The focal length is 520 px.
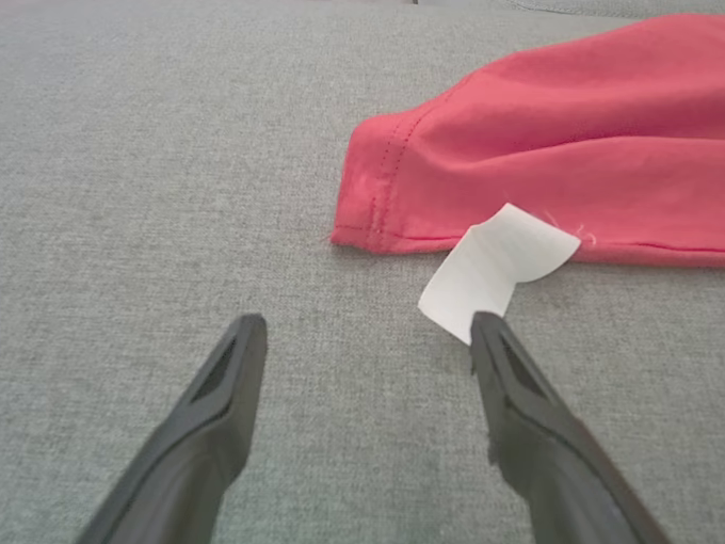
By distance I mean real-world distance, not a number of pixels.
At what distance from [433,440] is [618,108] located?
0.474 feet

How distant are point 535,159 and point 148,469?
0.488ft

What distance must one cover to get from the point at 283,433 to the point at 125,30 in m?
0.30

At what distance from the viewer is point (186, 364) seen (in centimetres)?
14.4

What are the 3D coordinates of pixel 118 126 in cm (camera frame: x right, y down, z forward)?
(-10.4, -6.3, 22.5)

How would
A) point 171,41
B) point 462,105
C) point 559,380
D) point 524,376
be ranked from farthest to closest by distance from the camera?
1. point 171,41
2. point 462,105
3. point 559,380
4. point 524,376

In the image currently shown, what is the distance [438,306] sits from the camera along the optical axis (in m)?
0.14

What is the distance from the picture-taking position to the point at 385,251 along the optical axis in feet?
0.55

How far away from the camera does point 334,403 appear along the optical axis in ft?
0.45

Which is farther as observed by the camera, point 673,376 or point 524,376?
point 673,376

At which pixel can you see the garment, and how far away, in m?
(642, 148), 0.179 m

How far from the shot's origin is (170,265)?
0.17 meters

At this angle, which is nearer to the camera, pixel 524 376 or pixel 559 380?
pixel 524 376

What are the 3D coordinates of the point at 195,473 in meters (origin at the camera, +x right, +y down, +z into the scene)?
(-0.023, 0.028, 0.072)

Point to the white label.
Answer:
[498, 270]

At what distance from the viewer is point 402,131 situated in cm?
17.0

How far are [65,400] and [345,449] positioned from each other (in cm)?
7.5

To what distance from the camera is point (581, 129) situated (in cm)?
19.0

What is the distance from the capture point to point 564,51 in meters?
0.22
